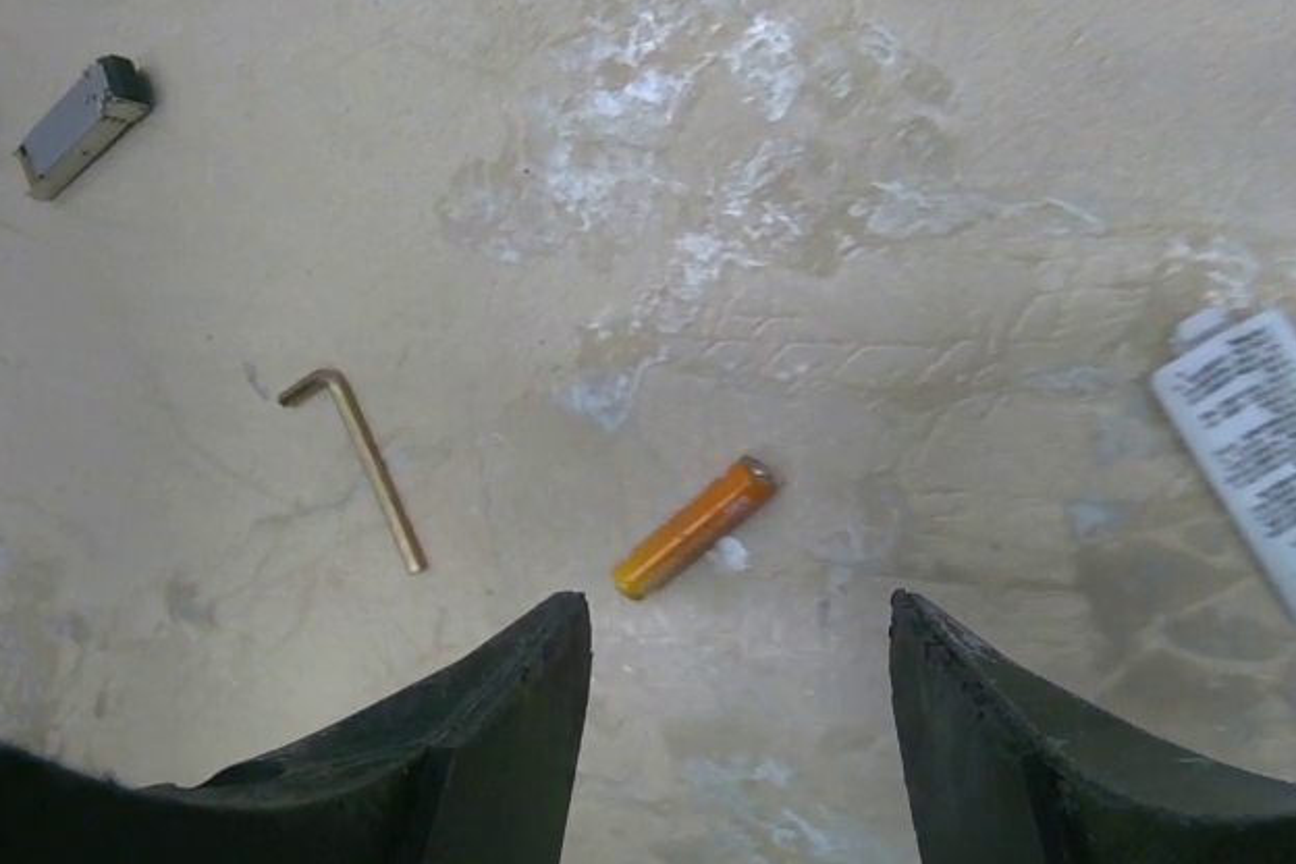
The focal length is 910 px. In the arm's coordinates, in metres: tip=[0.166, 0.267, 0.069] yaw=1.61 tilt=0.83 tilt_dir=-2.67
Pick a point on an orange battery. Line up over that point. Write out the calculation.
Orange battery: pixel (740, 491)
Going straight down, the gripper lands at: (837, 564)
Offset right in the picture ≈ -0.018 m
Offset up in the picture ≈ 0.017 m
Picture right, in the arm's axes = (cos(yaw), sin(yaw)) = (cos(1.61), sin(1.61)) = (-0.039, 0.999)
Picture up, in the arm's axes = (-sin(yaw), cos(yaw)) = (-0.999, -0.039)
Move = offset right · picture right + offset up · picture up = -0.018 · (-0.039, 0.999) + 0.017 · (-0.999, -0.039) = (-0.016, -0.019) m
New position = tip + move = (0.166, 0.267) + (-0.016, -0.019) = (0.150, 0.248) m
Length of the move = √((-0.016)² + (-0.019)²) = 0.025 m
Already lined up (within 0.02 m)? 0.025 ≥ 0.02, so no
